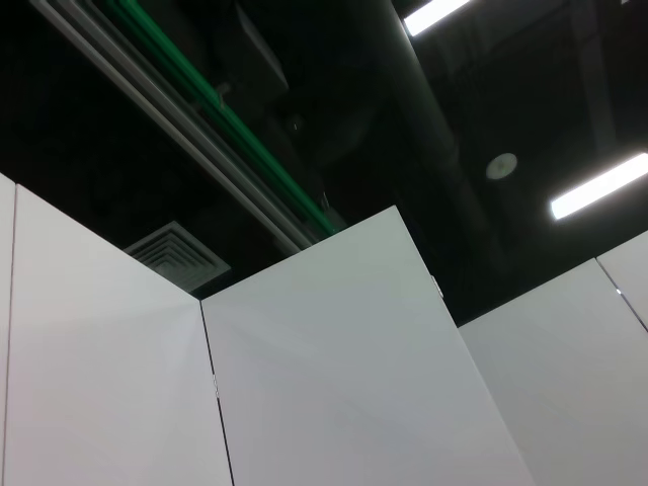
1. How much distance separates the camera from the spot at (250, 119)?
That's 108.3 in.
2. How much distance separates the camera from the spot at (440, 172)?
That's 128.8 in.
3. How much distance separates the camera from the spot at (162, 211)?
That's 113.1 in.
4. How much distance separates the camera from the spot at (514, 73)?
That's 117.8 in.
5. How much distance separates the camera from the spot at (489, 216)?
That's 148.5 in.
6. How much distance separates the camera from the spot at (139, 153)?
That's 102.2 in.
